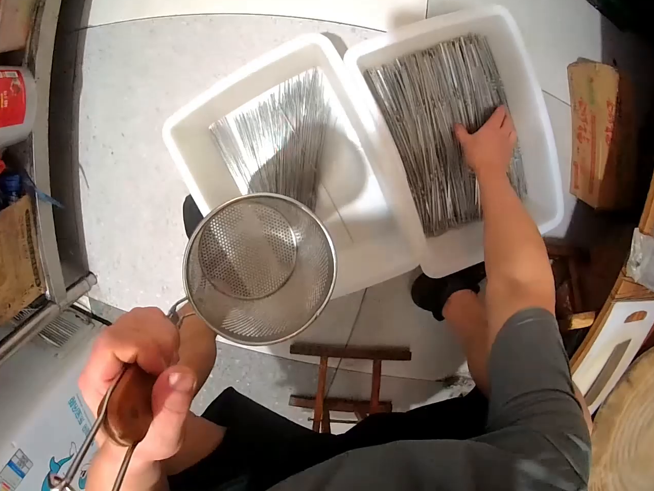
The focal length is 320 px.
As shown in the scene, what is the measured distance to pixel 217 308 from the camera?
1.419 ft

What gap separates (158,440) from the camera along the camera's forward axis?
0.135 meters

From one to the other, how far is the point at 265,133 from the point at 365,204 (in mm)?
236

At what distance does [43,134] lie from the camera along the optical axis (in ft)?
1.418

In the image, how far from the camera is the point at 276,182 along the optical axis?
1.972 ft

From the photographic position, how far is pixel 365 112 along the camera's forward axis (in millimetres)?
434

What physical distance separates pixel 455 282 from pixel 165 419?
1.894 feet

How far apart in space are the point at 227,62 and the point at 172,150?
0.684 feet

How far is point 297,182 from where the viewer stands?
59.9 cm

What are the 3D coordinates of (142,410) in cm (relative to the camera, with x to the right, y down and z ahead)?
(-9.4, 9.0, 12.9)

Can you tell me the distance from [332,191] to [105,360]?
1.706 ft

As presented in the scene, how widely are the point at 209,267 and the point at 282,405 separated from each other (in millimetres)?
648

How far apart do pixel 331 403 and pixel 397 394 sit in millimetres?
205

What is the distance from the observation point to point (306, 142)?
1.862 ft

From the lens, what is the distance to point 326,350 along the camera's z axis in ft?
2.535

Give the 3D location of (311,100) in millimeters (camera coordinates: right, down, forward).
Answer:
(-22, -265, 534)

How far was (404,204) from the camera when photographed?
0.501 meters

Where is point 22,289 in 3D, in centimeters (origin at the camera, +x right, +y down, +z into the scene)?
(-68.7, 11.4, 45.9)
